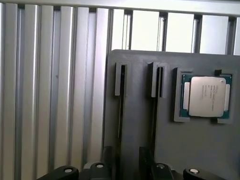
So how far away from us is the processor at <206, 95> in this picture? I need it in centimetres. about 19.8 cm
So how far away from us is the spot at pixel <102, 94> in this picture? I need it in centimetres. about 21.1 cm
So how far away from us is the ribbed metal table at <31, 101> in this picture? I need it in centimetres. about 20.7 cm
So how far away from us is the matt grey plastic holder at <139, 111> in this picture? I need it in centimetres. about 20.7 cm
